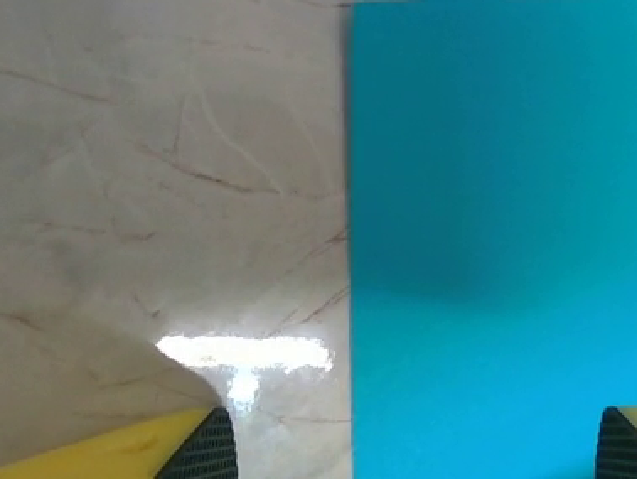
To point my fingers straight at the teal paper sheet located at (565, 159), up or down in my image?
Answer:
Up.
Does the teal paper sheet located at (565, 159) lie left or right of the jaws?
Answer:
Right.
How deep is the teal paper sheet located at (565, 159) relative to the fingertips, in the gripper's pointing direction?
Answer:
Roughly 0.032 meters.
